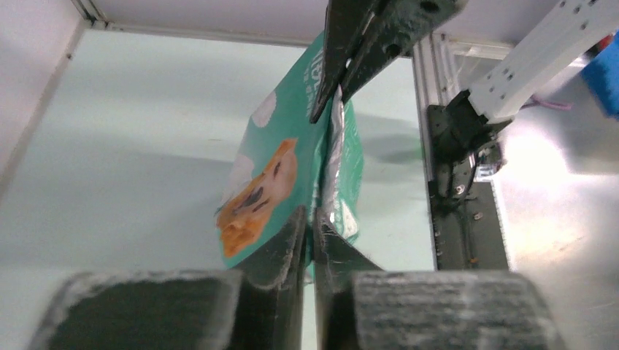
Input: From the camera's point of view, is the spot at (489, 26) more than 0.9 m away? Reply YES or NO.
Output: NO
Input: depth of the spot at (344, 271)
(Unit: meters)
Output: 0.076 m
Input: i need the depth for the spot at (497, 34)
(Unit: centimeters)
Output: 71.8 cm
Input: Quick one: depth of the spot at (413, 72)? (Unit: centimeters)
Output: 68.2 cm
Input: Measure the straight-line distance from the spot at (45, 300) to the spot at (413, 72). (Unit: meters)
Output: 0.765 m
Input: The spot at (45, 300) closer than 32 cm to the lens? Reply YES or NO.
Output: NO
